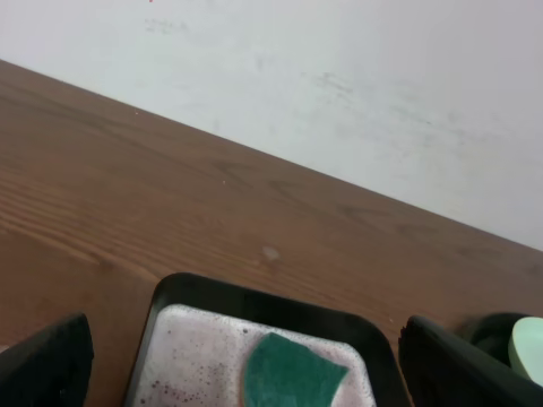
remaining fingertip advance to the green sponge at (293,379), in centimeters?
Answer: 9.9 cm.
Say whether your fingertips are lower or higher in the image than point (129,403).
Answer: Higher.
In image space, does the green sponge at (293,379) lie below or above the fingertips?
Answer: Below.
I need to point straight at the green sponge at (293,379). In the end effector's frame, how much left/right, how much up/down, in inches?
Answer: Right by 1.2 in, then down by 5.6 in.
